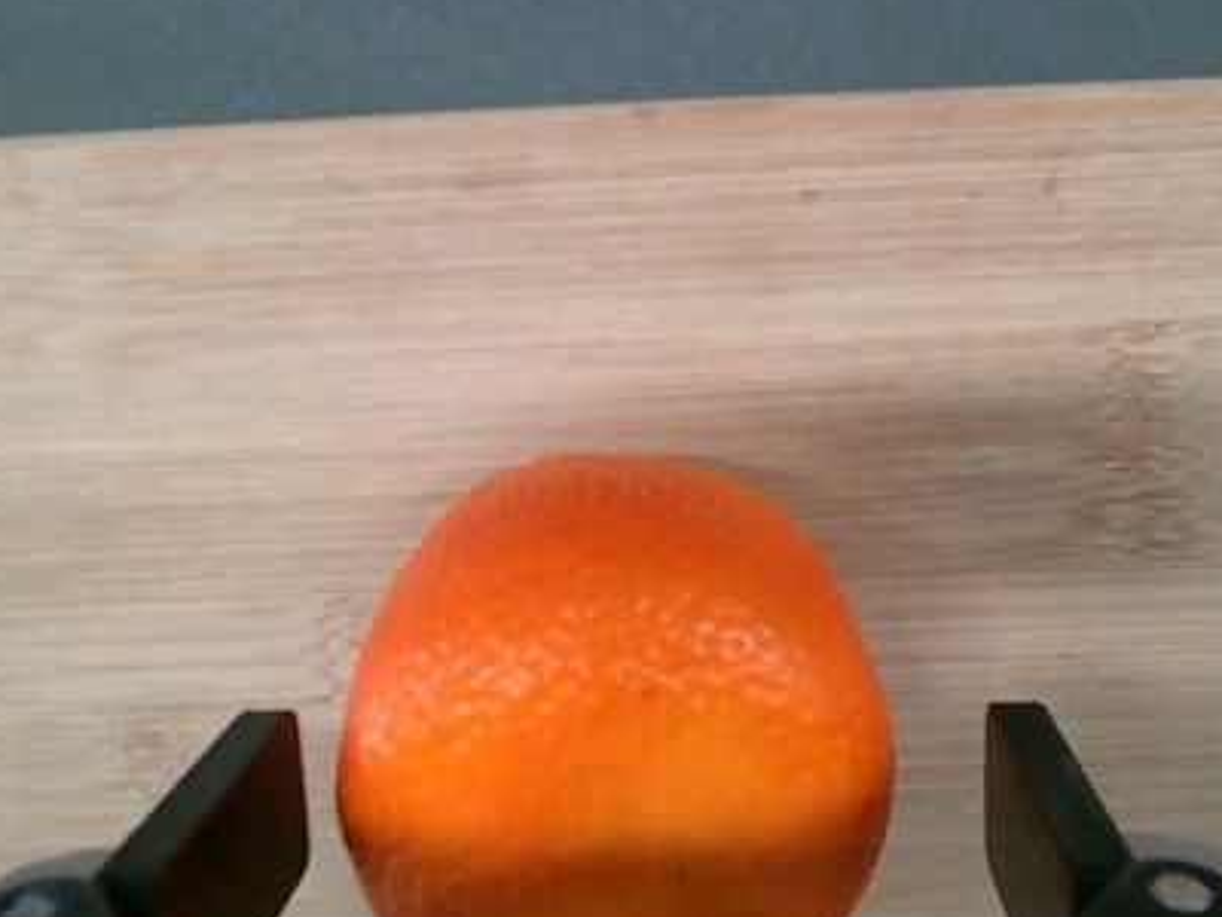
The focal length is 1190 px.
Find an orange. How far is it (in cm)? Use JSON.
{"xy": [615, 774], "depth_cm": 12.4}
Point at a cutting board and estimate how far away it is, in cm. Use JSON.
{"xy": [1119, 377], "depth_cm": 17.8}
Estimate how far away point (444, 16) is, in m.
0.183
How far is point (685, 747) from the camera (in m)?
0.125
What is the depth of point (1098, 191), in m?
0.174
